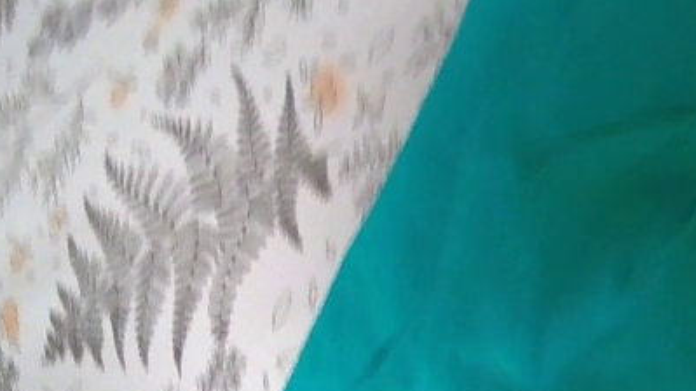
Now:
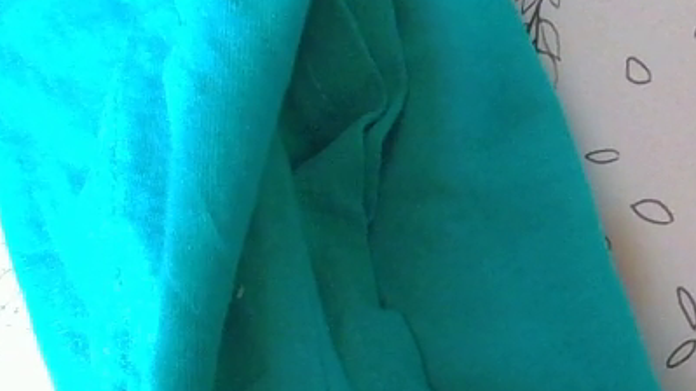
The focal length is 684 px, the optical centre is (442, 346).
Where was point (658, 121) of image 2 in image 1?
[351, 23]
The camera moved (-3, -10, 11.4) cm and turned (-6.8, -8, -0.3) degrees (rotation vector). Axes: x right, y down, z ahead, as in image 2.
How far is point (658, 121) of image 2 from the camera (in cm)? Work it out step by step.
In image 1: (351, 23)
Lens distortion: small
With the camera's turn undone = (351, 23) rotated by (6.8, 8, 0.3) degrees = (446, -79)
Disparity in x = 446 − 658 = -212 px
Pixels from centre = 446 − 442 = 4 px
Depth = (focal length × move right − pixels from centre × move ahead) ÷ disparity = (684 × (-3) − 4 × 11.4) ÷ (-212) = (-2052 − 45.6) ÷ (-212) = -2097.6 ÷ (-212) = 9.9 cm
